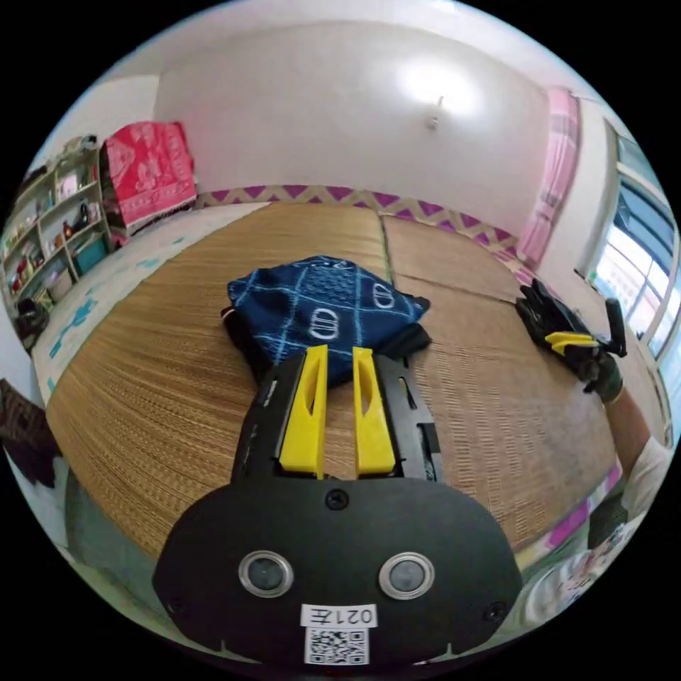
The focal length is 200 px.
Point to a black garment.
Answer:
(245, 340)

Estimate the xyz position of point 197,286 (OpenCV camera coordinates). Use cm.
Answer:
(-48.0, -19.8, 53.1)

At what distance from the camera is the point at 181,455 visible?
227mm

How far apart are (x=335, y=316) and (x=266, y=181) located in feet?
6.568

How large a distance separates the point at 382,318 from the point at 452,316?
0.356 metres

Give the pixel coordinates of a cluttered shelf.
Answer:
(52, 226)

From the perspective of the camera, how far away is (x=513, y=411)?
1.216 feet

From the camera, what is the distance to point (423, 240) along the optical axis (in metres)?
1.111

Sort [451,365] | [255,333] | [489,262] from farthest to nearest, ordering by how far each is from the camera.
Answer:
[489,262] → [451,365] → [255,333]

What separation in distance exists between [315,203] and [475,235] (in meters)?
1.603

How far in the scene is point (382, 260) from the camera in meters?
0.794

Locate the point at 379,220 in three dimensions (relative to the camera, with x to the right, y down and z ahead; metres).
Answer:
(0.258, -0.941, 1.301)

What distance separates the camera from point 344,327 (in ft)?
1.111

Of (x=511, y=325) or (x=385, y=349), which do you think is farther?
(x=511, y=325)

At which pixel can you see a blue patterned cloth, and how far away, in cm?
(326, 304), 37.0 cm

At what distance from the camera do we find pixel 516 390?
412mm

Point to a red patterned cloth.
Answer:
(152, 169)

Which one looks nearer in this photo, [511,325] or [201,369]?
[201,369]

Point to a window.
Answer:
(639, 269)

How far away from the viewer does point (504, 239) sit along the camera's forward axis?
4.946 ft

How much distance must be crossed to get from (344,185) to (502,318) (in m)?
1.676

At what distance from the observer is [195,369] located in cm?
33.7
